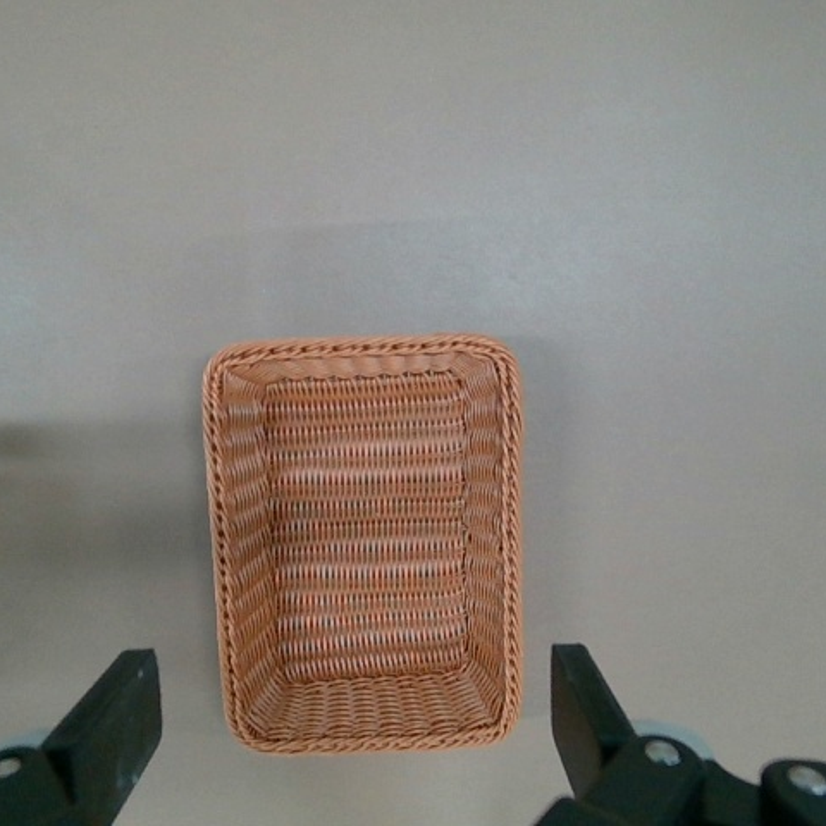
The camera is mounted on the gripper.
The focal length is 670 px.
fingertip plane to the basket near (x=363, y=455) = 40.6 cm
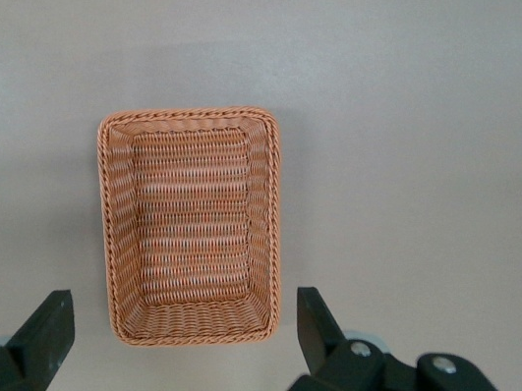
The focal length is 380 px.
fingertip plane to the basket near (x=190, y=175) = 40.6 cm
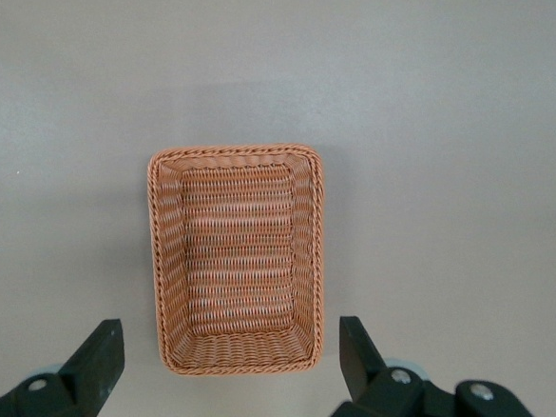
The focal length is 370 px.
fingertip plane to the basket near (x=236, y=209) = 40.7 cm
